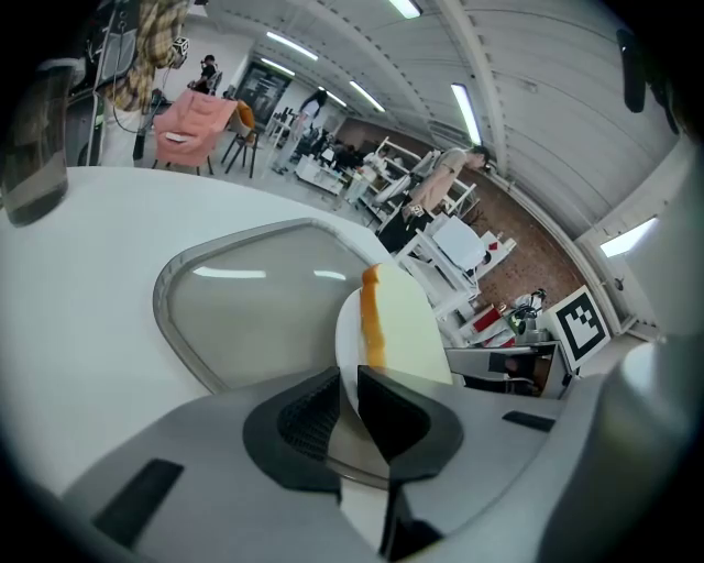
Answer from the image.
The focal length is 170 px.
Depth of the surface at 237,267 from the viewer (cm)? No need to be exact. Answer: approx. 13 cm
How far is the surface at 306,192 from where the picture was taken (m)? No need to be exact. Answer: approx. 2.62 m
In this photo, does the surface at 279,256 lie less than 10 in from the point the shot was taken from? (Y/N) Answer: Y
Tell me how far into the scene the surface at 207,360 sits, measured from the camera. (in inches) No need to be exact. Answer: approx. 3 in
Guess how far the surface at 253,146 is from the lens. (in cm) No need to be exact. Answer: approx. 155 cm
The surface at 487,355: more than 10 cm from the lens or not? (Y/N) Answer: Y
